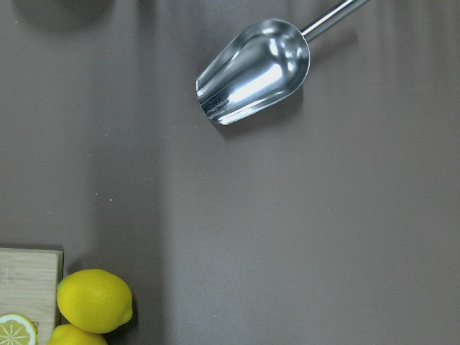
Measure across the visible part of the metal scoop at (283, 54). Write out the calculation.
Real size ≈ 9.0 cm
Edge pixels: (253, 24), (305, 76)
Size in the image = √((305 − 253)² + (76 − 24)²) = 74 px
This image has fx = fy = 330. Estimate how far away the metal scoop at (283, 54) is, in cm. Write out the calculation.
Depth = focal length × real size / size in the image = 330 × 9.0 / 74 = 40.1 cm
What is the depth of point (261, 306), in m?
0.427
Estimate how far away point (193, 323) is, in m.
0.424
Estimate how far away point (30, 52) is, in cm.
43.1
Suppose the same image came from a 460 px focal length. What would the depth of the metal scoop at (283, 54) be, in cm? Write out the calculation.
Depth = focal length × real size / size in the image = 460 × 9.0 / 74 = 55.9 cm
